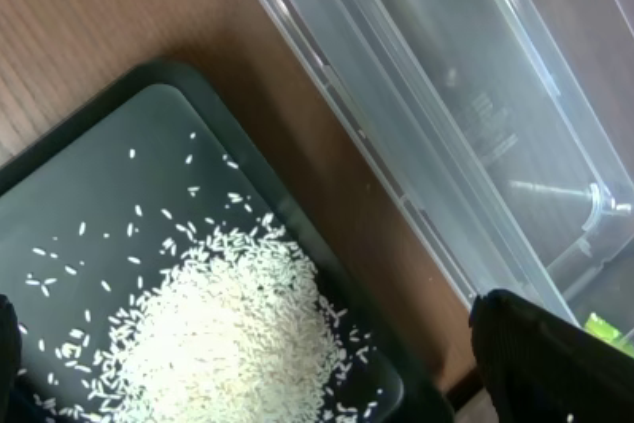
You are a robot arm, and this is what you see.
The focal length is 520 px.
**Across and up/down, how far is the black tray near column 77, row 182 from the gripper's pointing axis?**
8.9 centimeters to the left; 7.1 centimeters down

